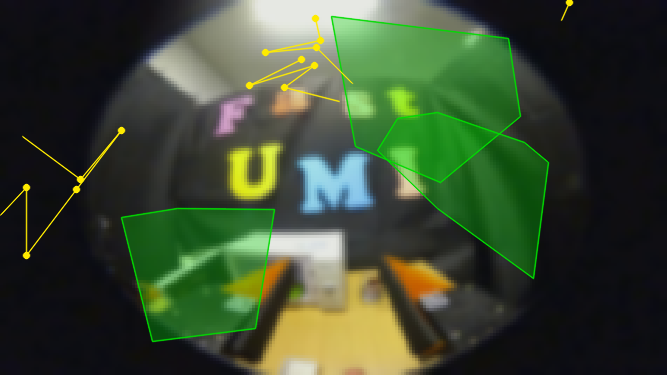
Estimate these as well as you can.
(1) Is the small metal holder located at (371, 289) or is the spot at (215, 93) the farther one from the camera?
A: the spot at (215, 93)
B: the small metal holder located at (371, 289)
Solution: A
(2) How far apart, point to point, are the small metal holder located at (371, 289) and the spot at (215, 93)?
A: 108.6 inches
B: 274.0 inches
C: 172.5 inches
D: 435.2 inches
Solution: A
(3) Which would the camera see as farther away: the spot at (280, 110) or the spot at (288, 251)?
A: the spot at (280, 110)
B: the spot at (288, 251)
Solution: A
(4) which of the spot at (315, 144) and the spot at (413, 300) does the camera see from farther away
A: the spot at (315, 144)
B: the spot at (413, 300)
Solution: A
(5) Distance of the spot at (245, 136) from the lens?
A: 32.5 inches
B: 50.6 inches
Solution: A
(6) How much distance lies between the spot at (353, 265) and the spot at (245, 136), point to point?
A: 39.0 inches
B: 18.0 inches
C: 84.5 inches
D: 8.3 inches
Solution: A
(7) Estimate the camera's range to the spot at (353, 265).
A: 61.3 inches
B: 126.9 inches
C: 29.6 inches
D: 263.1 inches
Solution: C
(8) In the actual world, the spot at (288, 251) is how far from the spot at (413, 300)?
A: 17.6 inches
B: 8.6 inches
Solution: A
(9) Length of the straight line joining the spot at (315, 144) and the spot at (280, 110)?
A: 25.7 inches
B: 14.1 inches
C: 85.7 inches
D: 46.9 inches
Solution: B
